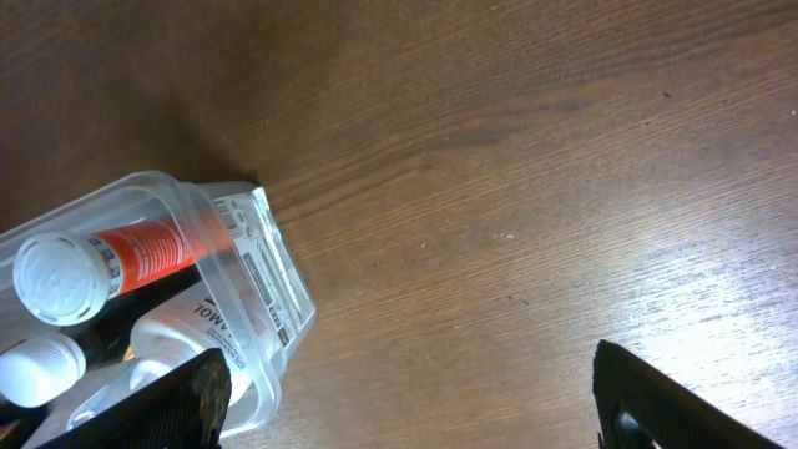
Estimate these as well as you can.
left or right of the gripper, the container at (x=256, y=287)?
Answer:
That's left.
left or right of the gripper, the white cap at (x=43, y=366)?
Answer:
That's left.
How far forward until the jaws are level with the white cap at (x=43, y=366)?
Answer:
Roughly 6.9 centimeters ahead of the tips.
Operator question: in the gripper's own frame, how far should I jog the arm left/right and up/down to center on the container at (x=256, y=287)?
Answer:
Move 7.3 centimeters left and 4.7 centimeters down.
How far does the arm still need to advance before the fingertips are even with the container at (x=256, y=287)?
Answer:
10.6 centimeters forward.
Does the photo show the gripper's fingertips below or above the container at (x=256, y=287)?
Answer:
In the photo, the gripper's fingertips are below the container at (x=256, y=287).
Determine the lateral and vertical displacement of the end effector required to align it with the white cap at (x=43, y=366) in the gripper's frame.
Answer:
Shift 16.4 centimeters left and 6.7 centimeters down.
